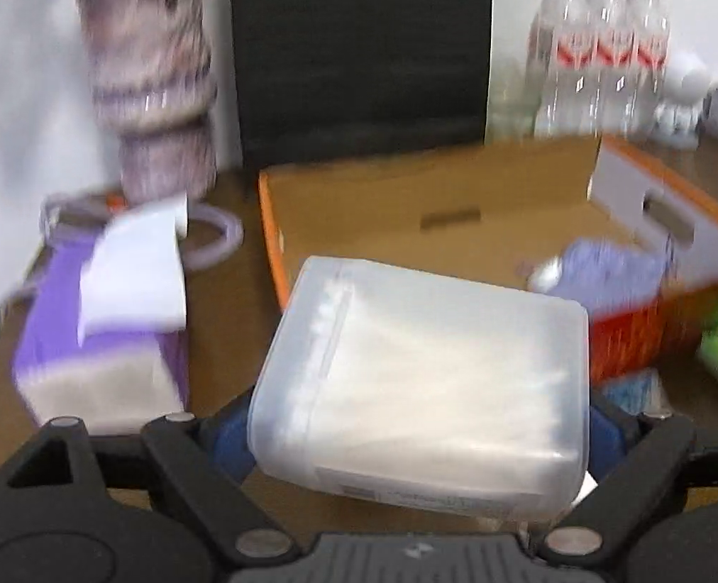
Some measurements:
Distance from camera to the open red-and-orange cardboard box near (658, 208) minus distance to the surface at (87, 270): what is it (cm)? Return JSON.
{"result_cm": 10.3}

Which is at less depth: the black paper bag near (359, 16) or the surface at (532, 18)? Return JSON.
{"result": "black paper bag near (359, 16)"}

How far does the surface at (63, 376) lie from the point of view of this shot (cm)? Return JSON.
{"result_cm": 27.0}

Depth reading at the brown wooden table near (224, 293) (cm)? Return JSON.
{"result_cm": 41.8}

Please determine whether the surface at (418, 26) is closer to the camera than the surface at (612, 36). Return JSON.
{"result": true}

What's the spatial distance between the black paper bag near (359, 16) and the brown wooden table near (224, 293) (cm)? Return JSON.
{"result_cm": 28.4}

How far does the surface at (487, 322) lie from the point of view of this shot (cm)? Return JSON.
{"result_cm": 12.9}

